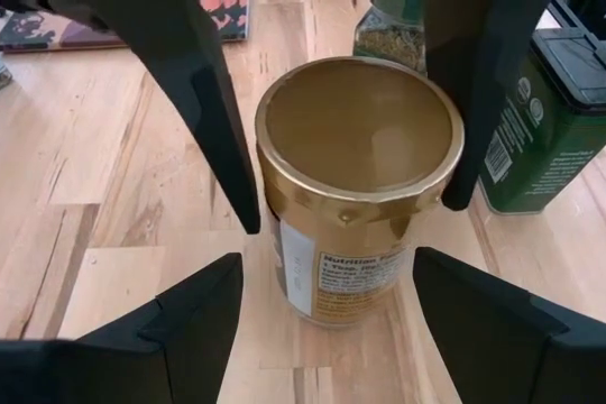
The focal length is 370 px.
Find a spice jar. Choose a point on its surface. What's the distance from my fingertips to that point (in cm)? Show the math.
Where the fingertips would meet: at (329, 269), depth ≈ 11.0 cm
Spice jar: at (355, 146), depth ≈ 10.7 cm
Ahead = object depth − fingertip depth = 10.7 − 11.0 = -0.3 cm
Right of the fingertips ≈ 0.7 cm
Down from the fingertips ≈ -3.6 cm
Total distance = √(ahead² + right² + down²) = √((-0.3)² + 0.7² + (-3.6)²) = 3.7 cm
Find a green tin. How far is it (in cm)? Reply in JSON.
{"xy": [545, 124], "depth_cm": 16.8}
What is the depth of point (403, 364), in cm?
16.8
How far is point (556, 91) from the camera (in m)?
0.160
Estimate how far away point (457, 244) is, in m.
0.202
